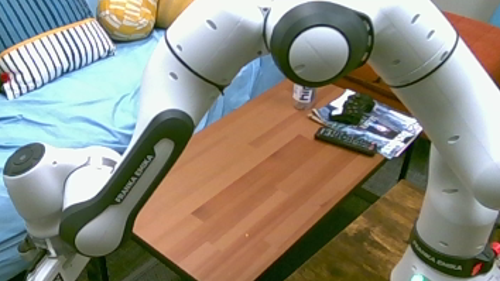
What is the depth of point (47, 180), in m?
0.812
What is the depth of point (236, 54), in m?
0.728
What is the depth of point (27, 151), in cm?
82.6
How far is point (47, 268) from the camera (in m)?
0.878
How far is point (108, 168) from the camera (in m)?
0.826
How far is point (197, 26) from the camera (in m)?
0.716
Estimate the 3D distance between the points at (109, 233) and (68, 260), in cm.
19.9
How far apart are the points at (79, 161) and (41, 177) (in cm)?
5.9
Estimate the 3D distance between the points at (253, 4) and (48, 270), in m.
0.512
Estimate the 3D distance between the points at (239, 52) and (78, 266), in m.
0.470
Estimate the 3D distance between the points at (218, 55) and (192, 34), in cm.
4.2
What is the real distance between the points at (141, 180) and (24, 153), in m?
0.199
